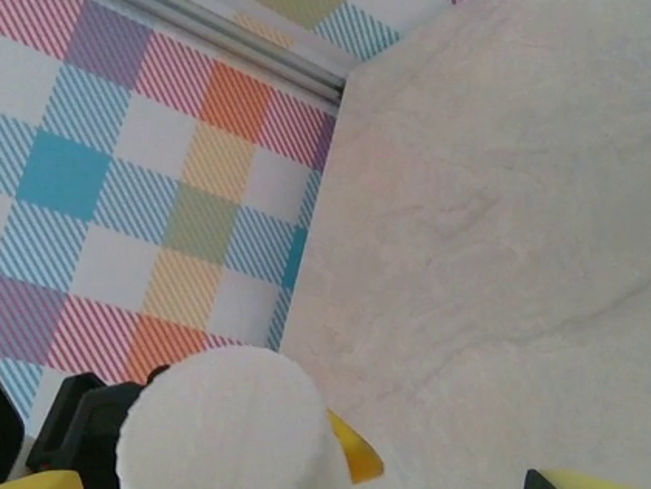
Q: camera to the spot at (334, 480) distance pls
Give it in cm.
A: Approximately 11.2 centimetres.
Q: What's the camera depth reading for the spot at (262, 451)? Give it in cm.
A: It's 10.6 centimetres away.
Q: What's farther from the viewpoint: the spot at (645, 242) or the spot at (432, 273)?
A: The spot at (432, 273) is the more distant one.
